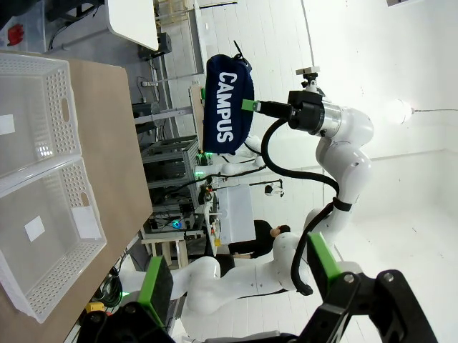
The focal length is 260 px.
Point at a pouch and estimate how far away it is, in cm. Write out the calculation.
Location: (227, 108)
Edge pixels: (226, 153), (231, 57)
Span in the image = sqrt((231 - 226)^2 + (153 - 57)^2) = 96 px
Physical span ≈ 20.1 cm
Depth = focal length * physical span / span in the image = 260 * 20.1 / 96 = 54.4 cm
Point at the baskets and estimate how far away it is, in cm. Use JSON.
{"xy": [61, 113], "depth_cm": 46.5}
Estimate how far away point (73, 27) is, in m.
1.53
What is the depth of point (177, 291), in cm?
85.6
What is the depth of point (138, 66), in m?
3.16
